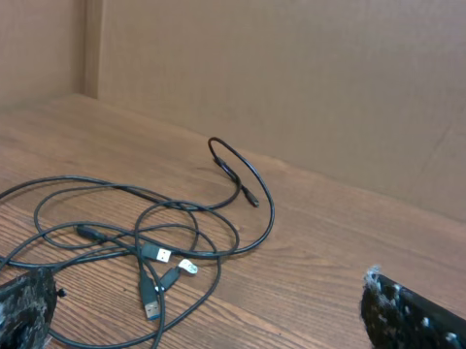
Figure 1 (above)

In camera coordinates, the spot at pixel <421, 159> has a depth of 57 centimeters.
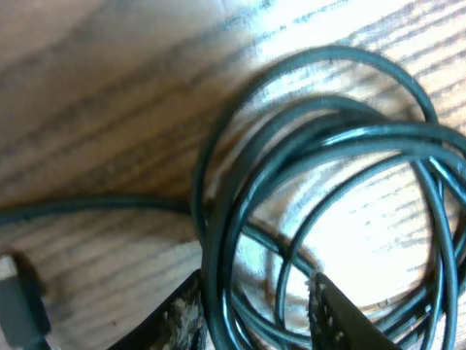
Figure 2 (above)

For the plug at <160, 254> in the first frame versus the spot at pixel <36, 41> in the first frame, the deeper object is the spot at pixel <36, 41> in the first frame.
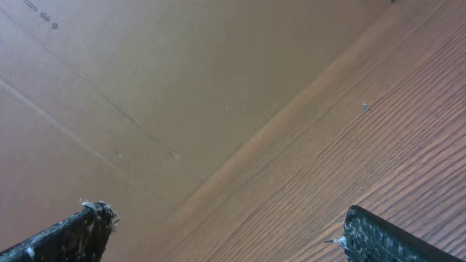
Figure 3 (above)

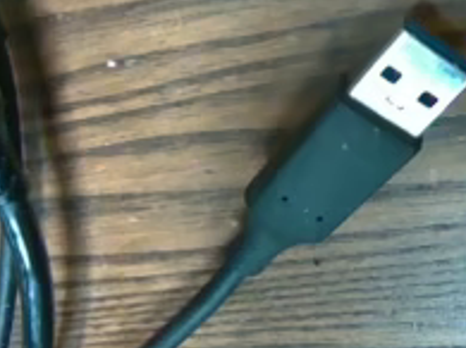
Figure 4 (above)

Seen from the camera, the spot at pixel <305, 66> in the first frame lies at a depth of 56 centimeters.
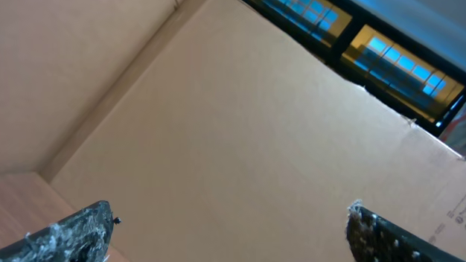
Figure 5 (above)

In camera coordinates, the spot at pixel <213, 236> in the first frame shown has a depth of 39 centimeters.
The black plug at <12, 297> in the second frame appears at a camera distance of 10 centimeters.
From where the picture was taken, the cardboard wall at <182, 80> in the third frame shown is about 59 centimeters away.
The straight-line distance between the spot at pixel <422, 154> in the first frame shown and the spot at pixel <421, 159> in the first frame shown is 1 centimeter.
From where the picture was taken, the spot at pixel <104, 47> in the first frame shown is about 66 centimeters away.
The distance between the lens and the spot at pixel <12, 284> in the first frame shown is 7 centimeters.
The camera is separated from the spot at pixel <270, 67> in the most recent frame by 67 centimeters.
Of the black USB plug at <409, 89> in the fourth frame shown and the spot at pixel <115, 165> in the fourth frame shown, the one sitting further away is the spot at pixel <115, 165> in the fourth frame shown.
